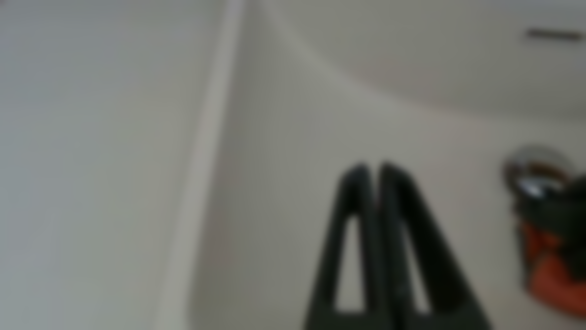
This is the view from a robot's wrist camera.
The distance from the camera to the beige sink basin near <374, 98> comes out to 472 millimeters.
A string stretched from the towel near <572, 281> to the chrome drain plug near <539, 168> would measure 130 millimeters.
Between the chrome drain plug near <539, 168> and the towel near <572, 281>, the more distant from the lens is the chrome drain plug.
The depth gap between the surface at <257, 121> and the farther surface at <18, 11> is 108 millimeters.
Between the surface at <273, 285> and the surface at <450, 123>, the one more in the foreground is the surface at <273, 285>.
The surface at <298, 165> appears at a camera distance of 394 millimeters.
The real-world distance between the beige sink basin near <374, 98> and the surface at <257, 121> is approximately 169 millimeters.
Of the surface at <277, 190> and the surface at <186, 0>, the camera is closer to the surface at <277, 190>.
